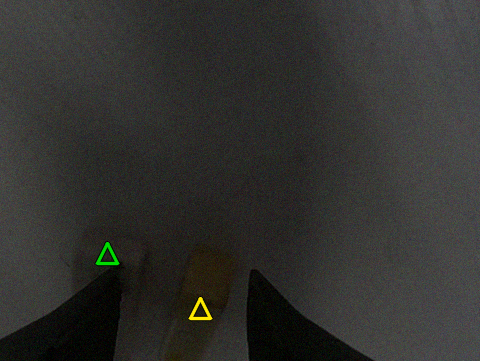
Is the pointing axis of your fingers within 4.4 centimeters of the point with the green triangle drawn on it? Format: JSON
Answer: {"estimate": true}
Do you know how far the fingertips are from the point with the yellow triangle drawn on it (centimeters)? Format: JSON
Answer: {"estimate_cm": 1.5}
